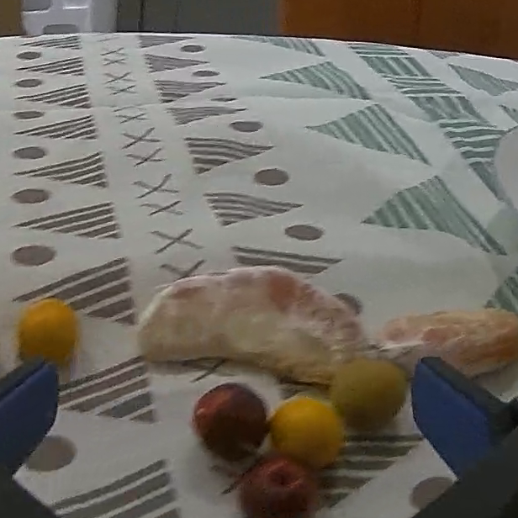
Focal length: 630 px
**If this image loads line by line from the top down, which of the peeled segment or the red fruit located at [233, 420] appears on screen first?**
The peeled segment.

**Starting a slow downward pan at the top of the picture, which would a viewer see before the other: the red fruit located at [233, 420] or the peeled segment?**
The peeled segment.

